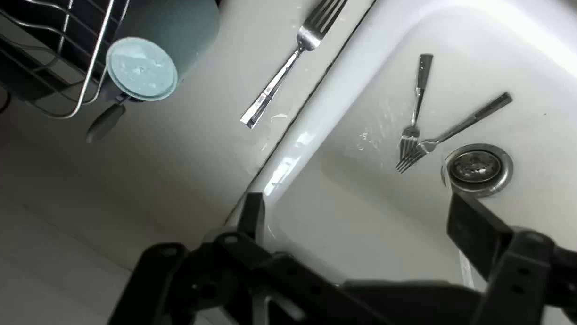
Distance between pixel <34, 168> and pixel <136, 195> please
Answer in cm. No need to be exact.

around 19cm

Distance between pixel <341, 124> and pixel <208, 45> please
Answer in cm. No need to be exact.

around 29cm

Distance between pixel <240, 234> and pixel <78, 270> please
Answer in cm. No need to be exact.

around 56cm

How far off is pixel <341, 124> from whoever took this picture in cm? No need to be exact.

around 60cm

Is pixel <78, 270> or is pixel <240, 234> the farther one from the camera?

pixel <78, 270>

